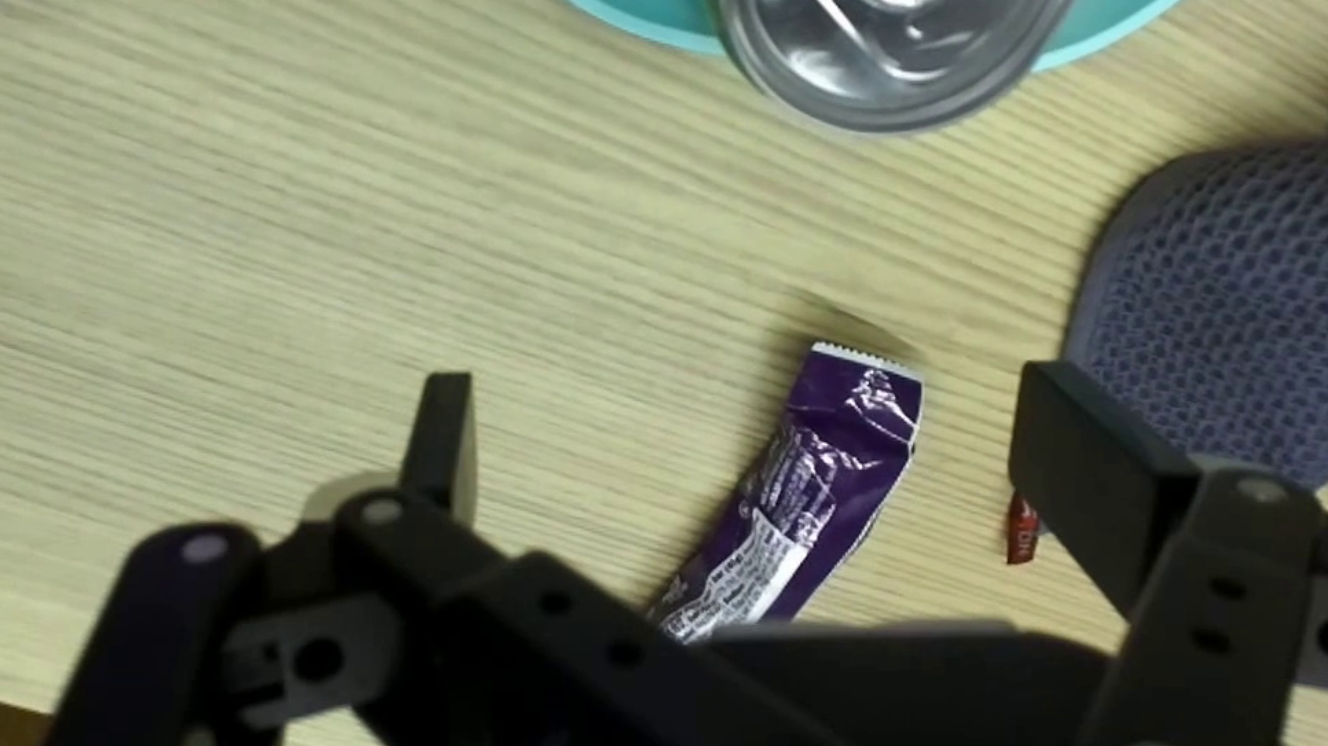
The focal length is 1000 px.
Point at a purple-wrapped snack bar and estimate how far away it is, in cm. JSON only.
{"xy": [809, 498], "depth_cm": 29.1}
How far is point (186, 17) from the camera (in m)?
0.25
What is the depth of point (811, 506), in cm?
29.1
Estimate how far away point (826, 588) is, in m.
0.34
